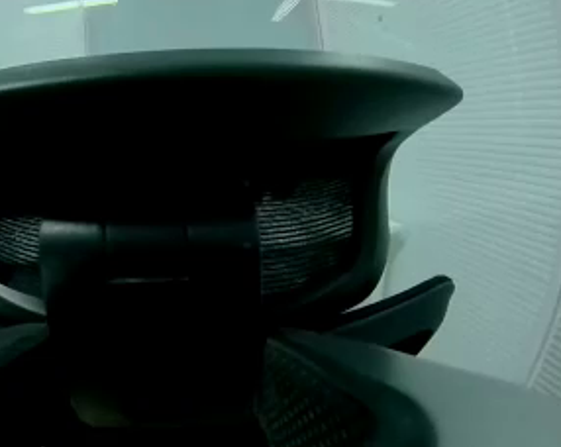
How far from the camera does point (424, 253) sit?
3.891ft

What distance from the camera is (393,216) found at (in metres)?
1.322

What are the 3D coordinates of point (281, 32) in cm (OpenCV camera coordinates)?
(7.4, -100.6, 145.5)

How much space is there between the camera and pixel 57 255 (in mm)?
66

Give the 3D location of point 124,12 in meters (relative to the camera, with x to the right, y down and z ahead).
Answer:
(-0.698, -1.071, 1.112)

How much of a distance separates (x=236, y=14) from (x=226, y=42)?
17.0 cm

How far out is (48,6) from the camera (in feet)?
3.057

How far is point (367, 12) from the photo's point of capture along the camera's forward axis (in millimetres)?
1177

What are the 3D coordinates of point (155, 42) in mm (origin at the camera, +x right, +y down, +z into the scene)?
(-557, -910, 1214)

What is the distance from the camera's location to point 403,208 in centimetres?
126.6

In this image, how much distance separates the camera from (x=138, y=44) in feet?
3.875

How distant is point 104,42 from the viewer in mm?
1110

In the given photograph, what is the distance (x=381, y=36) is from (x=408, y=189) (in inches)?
24.35

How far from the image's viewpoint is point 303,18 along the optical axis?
4.872 feet
